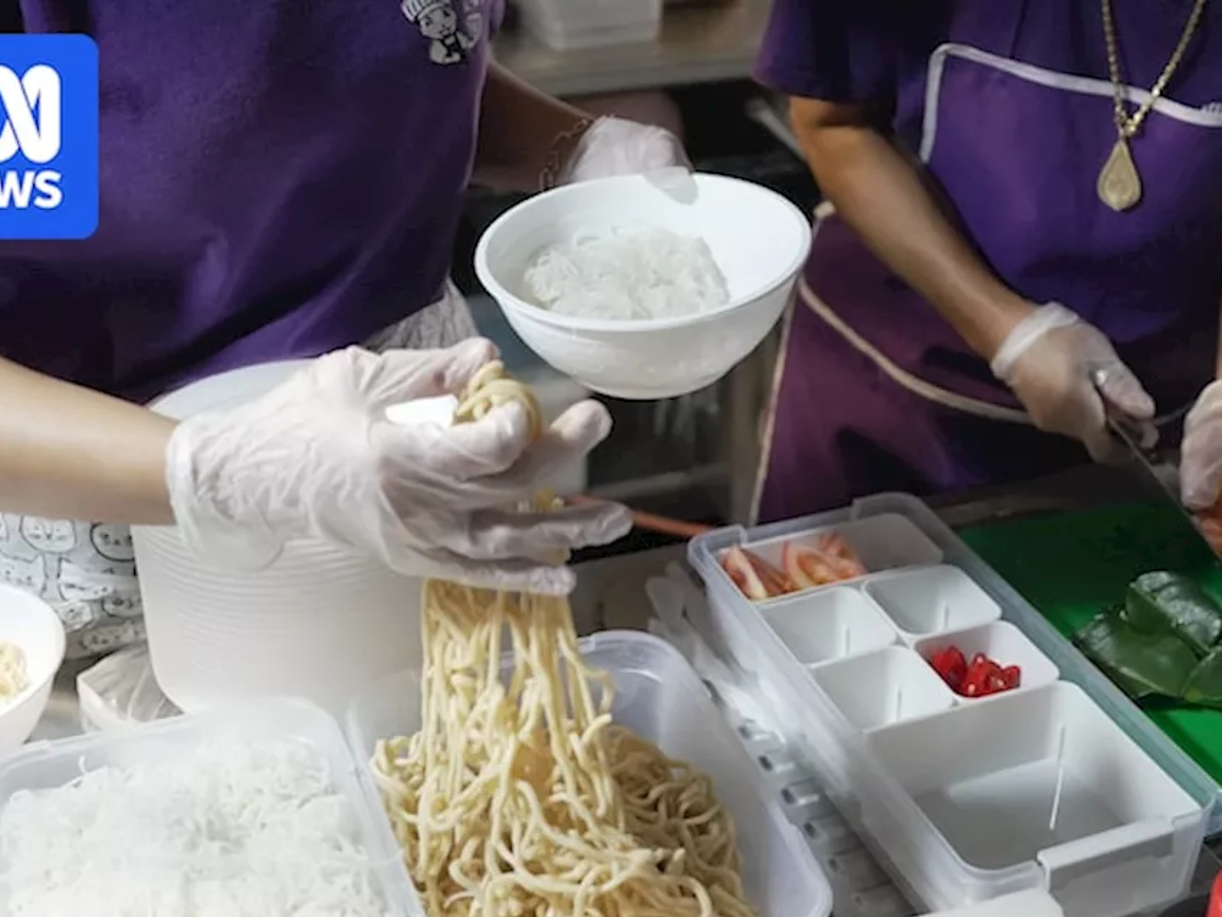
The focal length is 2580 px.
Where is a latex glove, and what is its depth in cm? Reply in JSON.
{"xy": [388, 476], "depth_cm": 107.0}
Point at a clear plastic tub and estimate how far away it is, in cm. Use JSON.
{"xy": [1009, 732], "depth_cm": 128.0}
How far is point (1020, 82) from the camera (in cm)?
150.8
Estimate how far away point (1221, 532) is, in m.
1.43
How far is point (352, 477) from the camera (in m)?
1.07
